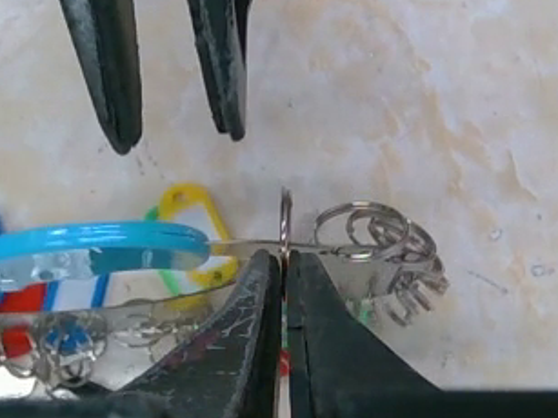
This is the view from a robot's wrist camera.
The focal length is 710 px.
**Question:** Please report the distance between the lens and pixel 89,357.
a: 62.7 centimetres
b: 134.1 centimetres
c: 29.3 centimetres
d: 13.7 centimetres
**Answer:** c: 29.3 centimetres

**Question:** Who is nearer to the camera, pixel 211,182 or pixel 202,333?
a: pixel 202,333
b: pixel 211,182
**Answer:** a: pixel 202,333

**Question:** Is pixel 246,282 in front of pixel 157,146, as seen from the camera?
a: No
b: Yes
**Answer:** b: Yes

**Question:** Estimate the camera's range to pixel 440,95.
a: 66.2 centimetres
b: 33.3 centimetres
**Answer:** b: 33.3 centimetres

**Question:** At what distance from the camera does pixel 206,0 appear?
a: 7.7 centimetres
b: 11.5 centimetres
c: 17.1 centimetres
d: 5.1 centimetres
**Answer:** b: 11.5 centimetres

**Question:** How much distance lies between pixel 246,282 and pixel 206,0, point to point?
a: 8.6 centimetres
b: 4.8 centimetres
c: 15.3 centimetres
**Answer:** b: 4.8 centimetres

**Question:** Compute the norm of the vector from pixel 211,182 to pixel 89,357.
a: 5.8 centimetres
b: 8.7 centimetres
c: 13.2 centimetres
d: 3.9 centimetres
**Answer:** b: 8.7 centimetres

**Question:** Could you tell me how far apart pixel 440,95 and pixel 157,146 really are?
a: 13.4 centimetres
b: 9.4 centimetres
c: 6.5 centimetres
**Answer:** a: 13.4 centimetres

